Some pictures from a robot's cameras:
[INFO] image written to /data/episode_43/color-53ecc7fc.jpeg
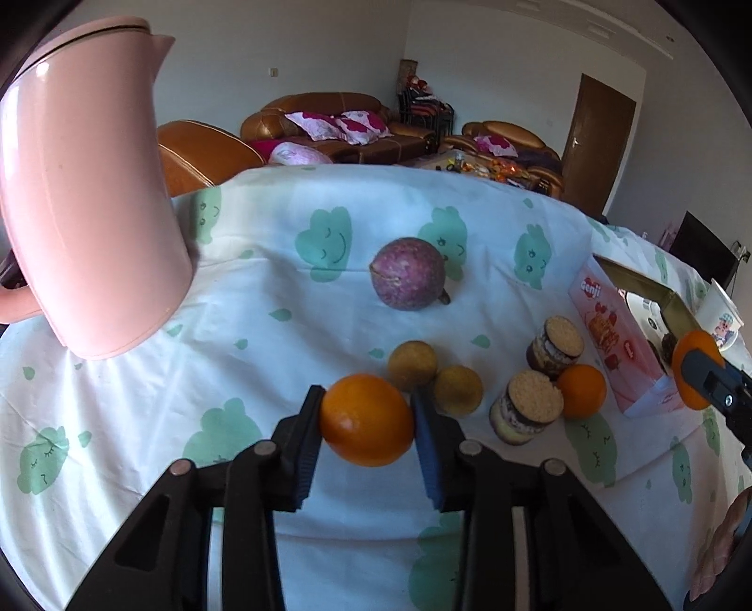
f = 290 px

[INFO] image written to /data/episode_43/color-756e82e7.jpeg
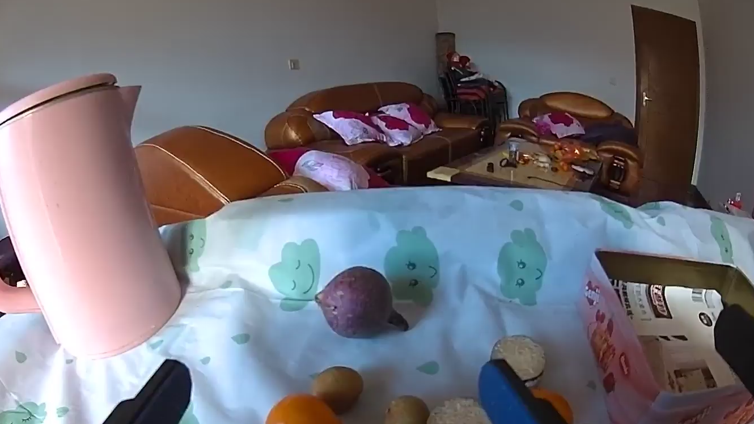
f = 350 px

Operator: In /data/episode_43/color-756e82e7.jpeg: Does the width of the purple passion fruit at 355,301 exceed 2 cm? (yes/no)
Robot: Yes.
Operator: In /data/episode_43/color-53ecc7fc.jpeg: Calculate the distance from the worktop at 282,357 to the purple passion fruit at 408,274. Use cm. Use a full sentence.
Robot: The real-world distance between the worktop at 282,357 and the purple passion fruit at 408,274 is approximately 8.6 cm.
